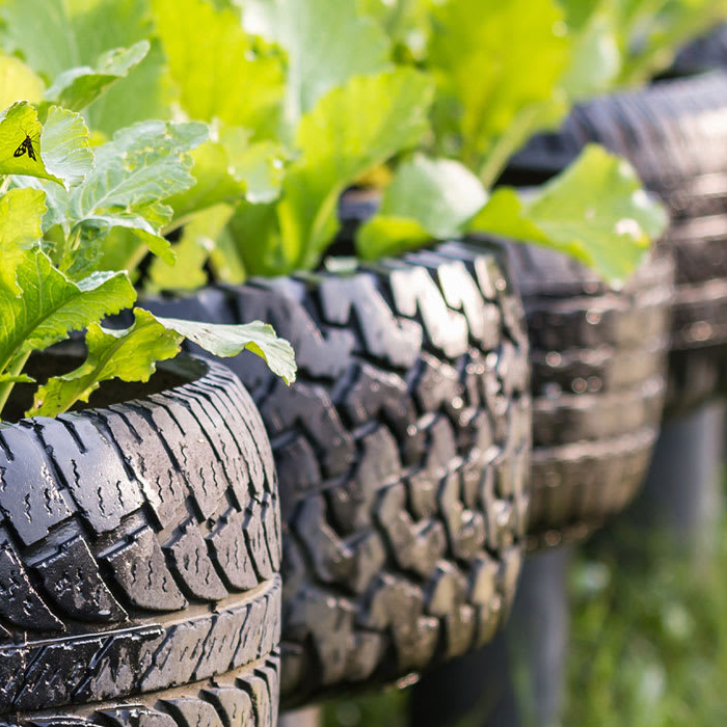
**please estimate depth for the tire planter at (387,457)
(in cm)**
around 131.9 centimetres

